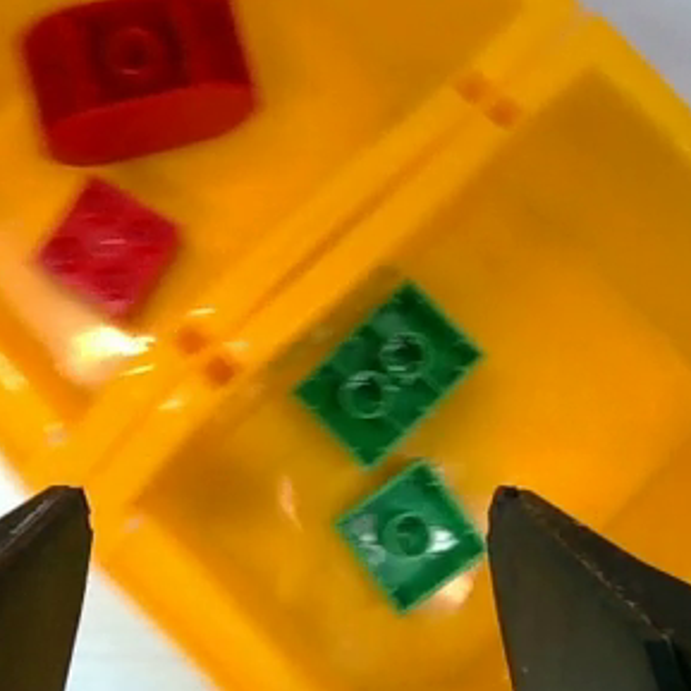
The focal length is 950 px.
If you traced a finger across the picture starting from its right side, would it hit the tiny red brick at (139, 75) after the dark green brick at (405, 357)?
yes

Suppose this photo were printed on window glass so it reads correctly from indoors. Seen from outdoors, is the tiny red brick at (139, 75) to the left or right of the dark green brick at (405, 357)?
right

If you slide a sheet of paper down over the printed photo from its top edge, which of the dark green brick at (405, 357) or the tiny red brick at (139, 75) gets hidden first?
the tiny red brick

